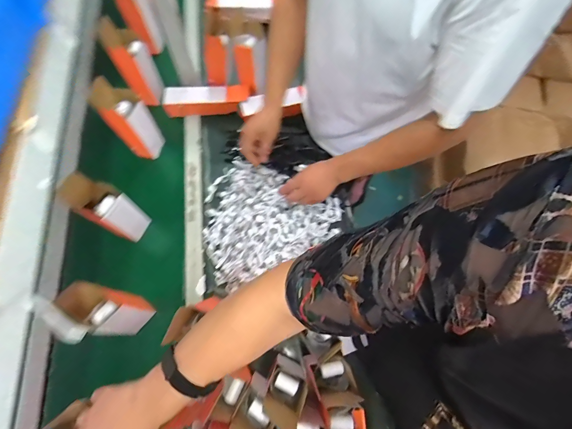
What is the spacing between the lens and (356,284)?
25.6 centimetres

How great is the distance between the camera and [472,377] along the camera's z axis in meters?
0.22

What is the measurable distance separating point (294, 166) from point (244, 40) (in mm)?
355

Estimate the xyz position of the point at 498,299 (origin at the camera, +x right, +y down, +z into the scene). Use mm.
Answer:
(125, 50, 171)

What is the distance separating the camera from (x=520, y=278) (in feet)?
0.53

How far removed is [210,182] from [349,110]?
0.42m

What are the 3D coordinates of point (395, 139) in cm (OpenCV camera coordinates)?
(21.6, -14.8, 57.4)

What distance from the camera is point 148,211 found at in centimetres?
85.9

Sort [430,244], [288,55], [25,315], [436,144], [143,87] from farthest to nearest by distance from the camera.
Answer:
[143,87] > [288,55] > [436,144] > [25,315] > [430,244]

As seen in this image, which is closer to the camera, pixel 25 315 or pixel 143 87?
pixel 25 315

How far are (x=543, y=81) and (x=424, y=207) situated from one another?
1.31 meters

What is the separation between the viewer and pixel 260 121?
704mm

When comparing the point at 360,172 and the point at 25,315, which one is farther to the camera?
the point at 360,172

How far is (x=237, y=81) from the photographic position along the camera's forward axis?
33.18 inches

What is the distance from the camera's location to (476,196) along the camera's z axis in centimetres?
18.6

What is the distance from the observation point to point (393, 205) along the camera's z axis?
5.536 ft

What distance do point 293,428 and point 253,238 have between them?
1.282ft

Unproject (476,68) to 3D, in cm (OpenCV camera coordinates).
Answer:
(30.2, -23.2, 46.2)

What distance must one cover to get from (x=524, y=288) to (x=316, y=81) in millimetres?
592

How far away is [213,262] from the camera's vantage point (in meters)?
0.74

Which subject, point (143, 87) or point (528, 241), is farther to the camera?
point (143, 87)

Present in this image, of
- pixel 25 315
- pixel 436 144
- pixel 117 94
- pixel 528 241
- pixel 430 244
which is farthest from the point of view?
pixel 117 94

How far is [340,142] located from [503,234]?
0.62m
